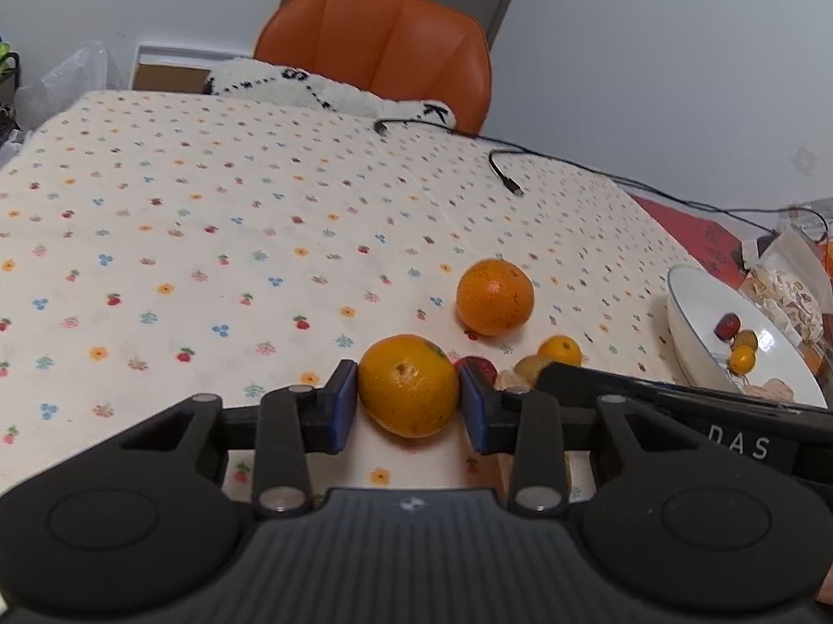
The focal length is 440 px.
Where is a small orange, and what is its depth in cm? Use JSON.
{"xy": [559, 349], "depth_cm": 21.1}
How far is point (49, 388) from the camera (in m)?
0.117
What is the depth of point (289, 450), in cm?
7.5
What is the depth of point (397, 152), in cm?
41.3
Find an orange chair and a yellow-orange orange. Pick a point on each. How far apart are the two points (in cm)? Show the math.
Orange chair: pixel (380, 46), depth ≈ 82.9 cm
Yellow-orange orange: pixel (408, 392), depth ≈ 13.8 cm
Gap in the image plane ≈ 50.7 cm
Depth gap = 82.9 - 13.8 = 69.1 cm
Straight-line distance = √(gap in the image plane² + depth gap²) = √(50.7² + 69.1²) = 85.7 cm
